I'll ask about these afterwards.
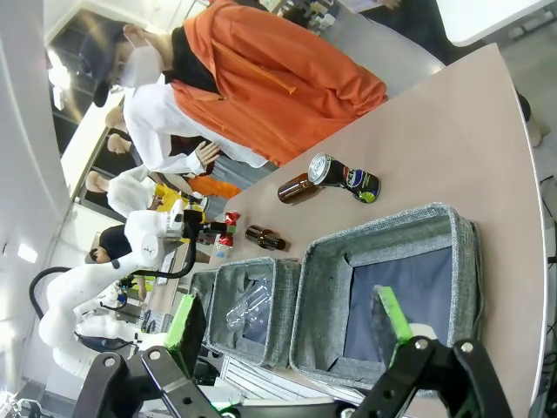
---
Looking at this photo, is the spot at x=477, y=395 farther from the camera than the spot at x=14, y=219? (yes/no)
no
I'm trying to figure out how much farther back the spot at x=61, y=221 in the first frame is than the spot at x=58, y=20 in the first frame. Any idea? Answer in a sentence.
The additional distance from the camera to the spot at x=61, y=221 in the first frame, beyond the spot at x=58, y=20 in the first frame, is 2.43m.
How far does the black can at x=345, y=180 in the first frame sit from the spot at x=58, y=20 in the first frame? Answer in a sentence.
The estimated distance from the black can at x=345, y=180 in the first frame to the spot at x=58, y=20 in the first frame is 3.85m.
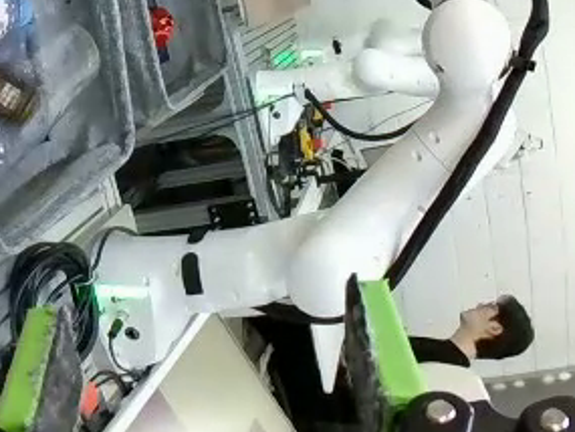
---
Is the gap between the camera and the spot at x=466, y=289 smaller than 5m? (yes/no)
yes
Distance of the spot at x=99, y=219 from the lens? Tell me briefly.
The spot at x=99, y=219 is at a depth of 1.06m.
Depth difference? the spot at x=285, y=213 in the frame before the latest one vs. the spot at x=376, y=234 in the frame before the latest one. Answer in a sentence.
Relative to the spot at x=376, y=234 in the frame before the latest one, the spot at x=285, y=213 in the frame before the latest one is further back by 0.42m.
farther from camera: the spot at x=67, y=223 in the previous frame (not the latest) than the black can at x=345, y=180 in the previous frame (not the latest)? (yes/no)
yes
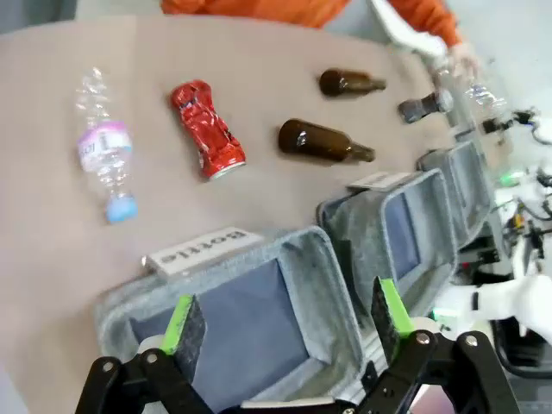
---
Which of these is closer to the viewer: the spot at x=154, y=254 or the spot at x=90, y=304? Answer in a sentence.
Between the spot at x=154, y=254 and the spot at x=90, y=304, the one more in the foreground is the spot at x=90, y=304.
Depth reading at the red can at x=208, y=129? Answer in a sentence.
In this image, the depth of the red can at x=208, y=129 is roughly 0.36m.
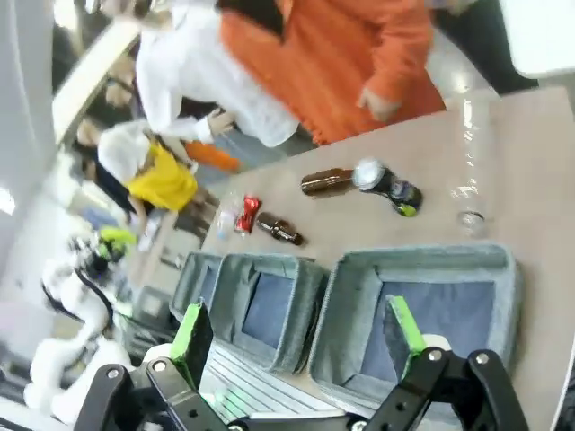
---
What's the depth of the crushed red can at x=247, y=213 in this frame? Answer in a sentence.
The crushed red can at x=247, y=213 appears at a camera distance of 1.00m.
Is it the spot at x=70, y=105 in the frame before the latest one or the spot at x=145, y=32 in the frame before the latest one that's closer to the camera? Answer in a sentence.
The spot at x=70, y=105 in the frame before the latest one and the spot at x=145, y=32 in the frame before the latest one differ in depth, and the closer of them is the spot at x=70, y=105 in the frame before the latest one.
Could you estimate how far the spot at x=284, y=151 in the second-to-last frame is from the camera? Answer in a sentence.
The spot at x=284, y=151 in the second-to-last frame is at a depth of 0.46m.
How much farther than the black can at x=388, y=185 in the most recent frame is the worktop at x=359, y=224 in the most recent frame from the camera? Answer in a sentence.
Relative to the camera, the worktop at x=359, y=224 in the most recent frame is deeper than the black can at x=388, y=185 in the most recent frame by 0.15m.
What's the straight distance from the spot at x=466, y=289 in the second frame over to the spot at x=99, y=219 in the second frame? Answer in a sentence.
The 3D distance between the spot at x=466, y=289 in the second frame and the spot at x=99, y=219 in the second frame comes to 3.12m.
